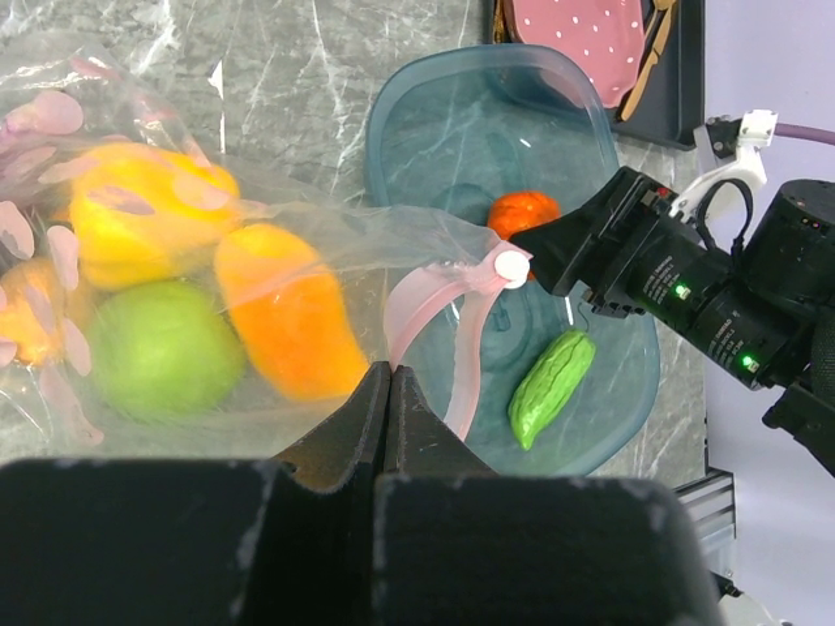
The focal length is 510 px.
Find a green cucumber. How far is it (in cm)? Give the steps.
Position in the image: (546, 390)
Opposite edges: (514, 433), (586, 334)
Apparent span = sqrt((586 - 514)^2 + (433 - 334)^2) = 122 px
Actual span: about 11.9 cm
Distance from the camera = focal length * actual span / apparent span = 510 * 11.9 / 122 = 49.7 cm
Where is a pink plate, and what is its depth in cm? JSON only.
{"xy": [598, 33], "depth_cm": 55.0}
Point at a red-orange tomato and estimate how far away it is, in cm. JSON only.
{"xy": [517, 211], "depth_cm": 45.5}
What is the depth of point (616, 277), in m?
0.34
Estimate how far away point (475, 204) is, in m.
0.48
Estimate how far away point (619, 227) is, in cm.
34.6
